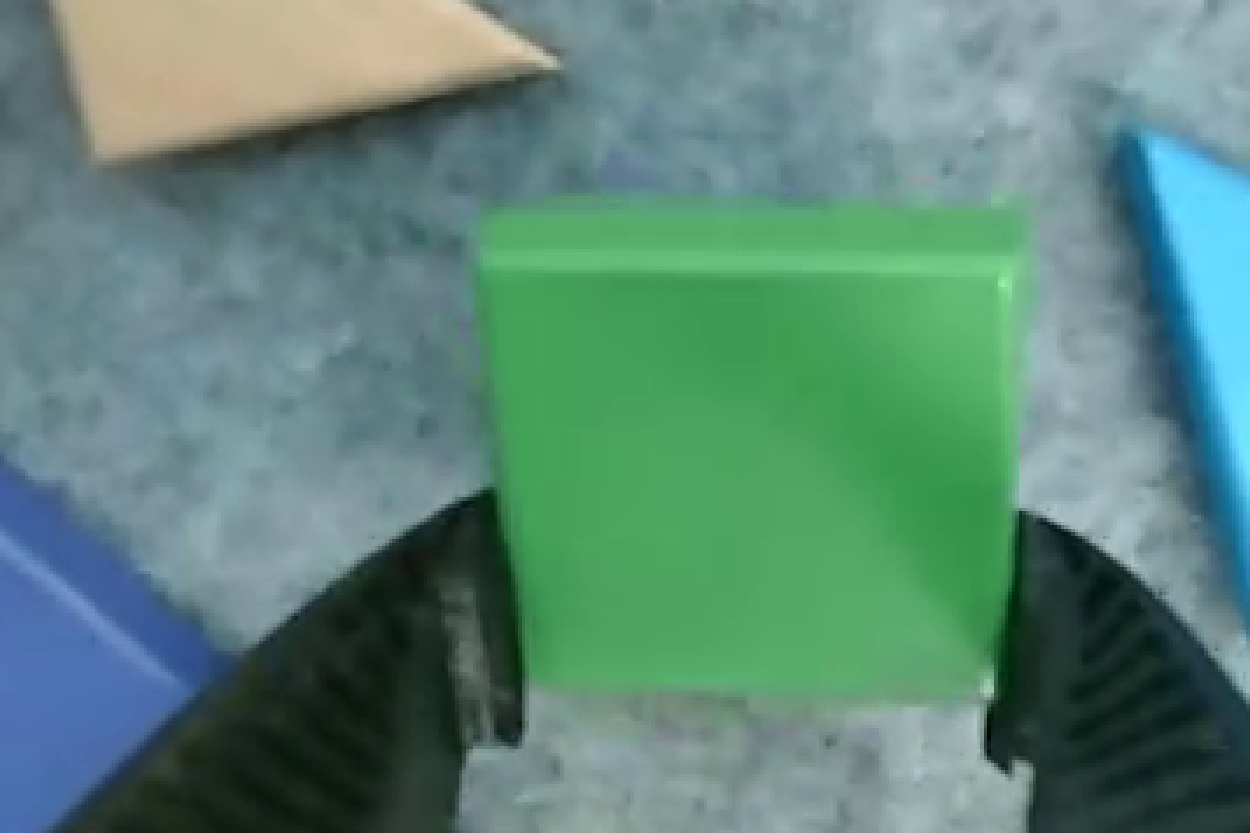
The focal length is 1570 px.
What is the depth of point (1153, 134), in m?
0.120
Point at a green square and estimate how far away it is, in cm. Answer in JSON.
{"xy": [751, 400], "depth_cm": 10.3}
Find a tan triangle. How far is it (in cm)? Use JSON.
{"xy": [222, 12], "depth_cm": 11.3}
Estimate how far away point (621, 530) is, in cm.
10.9
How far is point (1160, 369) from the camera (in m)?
0.130
